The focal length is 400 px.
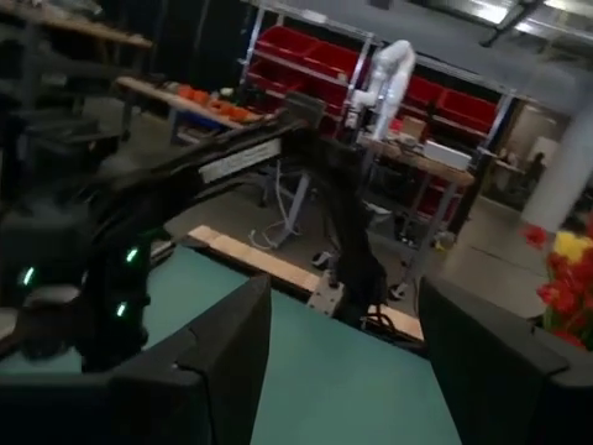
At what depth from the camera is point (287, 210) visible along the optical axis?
3703 millimetres

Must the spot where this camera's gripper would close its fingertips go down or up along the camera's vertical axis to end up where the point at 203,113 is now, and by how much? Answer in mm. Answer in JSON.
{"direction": "up", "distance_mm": 840}

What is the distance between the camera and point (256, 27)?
4318 mm

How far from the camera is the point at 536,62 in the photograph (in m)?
4.510

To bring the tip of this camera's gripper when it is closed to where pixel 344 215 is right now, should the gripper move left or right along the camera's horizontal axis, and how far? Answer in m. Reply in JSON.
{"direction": "right", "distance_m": 0.055}

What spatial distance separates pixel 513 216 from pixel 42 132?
5.074 meters

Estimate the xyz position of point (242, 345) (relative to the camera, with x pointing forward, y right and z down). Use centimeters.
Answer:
(7.9, -1.1, 2.4)

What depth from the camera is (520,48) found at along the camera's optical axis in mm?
4501

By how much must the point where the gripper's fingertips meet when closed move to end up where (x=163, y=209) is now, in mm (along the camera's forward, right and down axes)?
(273, -139, -32)

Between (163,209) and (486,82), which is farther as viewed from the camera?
(486,82)

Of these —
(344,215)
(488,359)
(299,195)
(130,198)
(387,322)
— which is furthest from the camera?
(299,195)

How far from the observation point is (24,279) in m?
0.339

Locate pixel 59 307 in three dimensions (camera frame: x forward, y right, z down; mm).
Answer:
(364, -212, 76)

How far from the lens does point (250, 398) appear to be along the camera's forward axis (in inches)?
3.42

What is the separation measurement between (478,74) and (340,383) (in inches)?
192.77

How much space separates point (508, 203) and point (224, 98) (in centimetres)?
382.1

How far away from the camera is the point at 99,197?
370mm

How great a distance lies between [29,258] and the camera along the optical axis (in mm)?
339

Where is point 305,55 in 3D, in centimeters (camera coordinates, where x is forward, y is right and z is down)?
(403.2, 9.6, -168.5)

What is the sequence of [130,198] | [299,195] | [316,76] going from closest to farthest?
1. [130,198]
2. [299,195]
3. [316,76]

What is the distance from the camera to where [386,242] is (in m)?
3.666

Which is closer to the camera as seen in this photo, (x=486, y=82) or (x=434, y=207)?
(x=434, y=207)

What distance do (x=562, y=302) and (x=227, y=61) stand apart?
179.86 inches

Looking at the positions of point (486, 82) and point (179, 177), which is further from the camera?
point (486, 82)

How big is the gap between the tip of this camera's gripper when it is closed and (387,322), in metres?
0.730

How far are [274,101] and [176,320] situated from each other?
334.6cm

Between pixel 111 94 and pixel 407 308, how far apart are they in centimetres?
351.1
